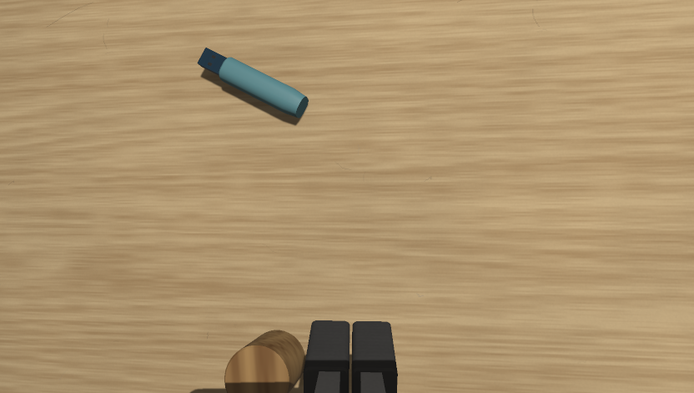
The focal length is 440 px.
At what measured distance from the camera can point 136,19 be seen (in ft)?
0.69

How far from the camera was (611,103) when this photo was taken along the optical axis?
178 mm

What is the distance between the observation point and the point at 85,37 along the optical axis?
21.3 cm

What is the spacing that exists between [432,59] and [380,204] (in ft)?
0.22

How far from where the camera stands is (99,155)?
0.21m

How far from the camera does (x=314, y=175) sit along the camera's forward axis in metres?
0.19

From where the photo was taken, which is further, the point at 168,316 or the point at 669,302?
the point at 168,316

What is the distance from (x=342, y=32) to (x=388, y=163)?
0.06 metres

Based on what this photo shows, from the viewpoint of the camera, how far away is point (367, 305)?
7.25 inches

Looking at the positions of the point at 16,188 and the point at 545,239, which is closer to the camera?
the point at 545,239

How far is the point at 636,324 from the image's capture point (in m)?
0.17

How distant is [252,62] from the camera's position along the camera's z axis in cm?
20.0

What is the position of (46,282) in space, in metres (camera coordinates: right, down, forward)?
(-0.140, 0.040, 0.205)

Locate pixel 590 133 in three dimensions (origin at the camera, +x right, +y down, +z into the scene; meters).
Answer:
(0.099, -0.025, 0.178)

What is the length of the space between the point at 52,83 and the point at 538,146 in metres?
0.23

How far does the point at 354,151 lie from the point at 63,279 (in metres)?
0.15
